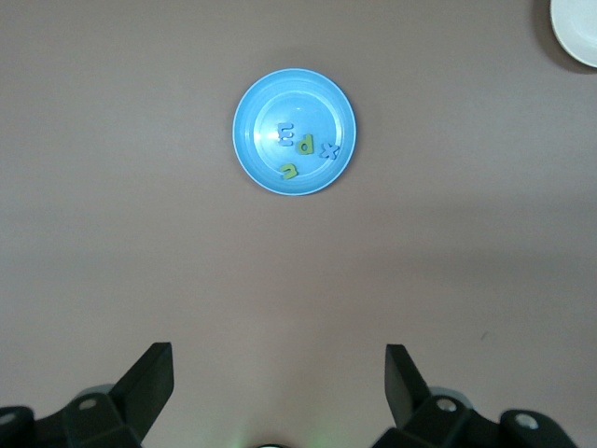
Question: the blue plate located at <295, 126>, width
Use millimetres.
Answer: 197

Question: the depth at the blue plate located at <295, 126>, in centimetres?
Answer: 59.5

